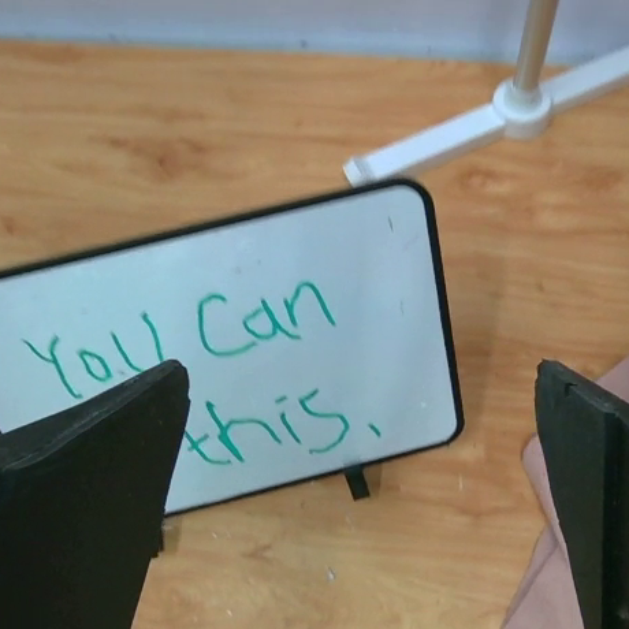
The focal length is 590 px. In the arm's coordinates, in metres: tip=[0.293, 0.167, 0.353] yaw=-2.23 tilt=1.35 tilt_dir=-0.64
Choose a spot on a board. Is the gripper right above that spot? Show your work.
Board: pixel (286, 294)
Where the gripper would land: (404, 526)
Gap right in the image: about -0.065 m
Gap up in the image: about 0.113 m
Image right, in the arm's axes = (cos(yaw), sin(yaw)) = (cos(-2.23), sin(-2.23)) = (-0.612, -0.790)
Image up, in the arm's axes = (-sin(yaw), cos(yaw)) = (0.790, -0.612)
Move = gap right * image right + gap up * image up = -0.065 * (-0.612, -0.790) + 0.113 * (0.790, -0.612) = (0.129, -0.018) m
Goal = tip + move = (0.293, 0.167) + (0.129, -0.018) = (0.422, 0.149) m
Distance to move = sqrt(0.129^2 + (-0.018)^2) = 0.130 m
Lined up (within 0.02 m)? 0.130 >= 0.02, so no
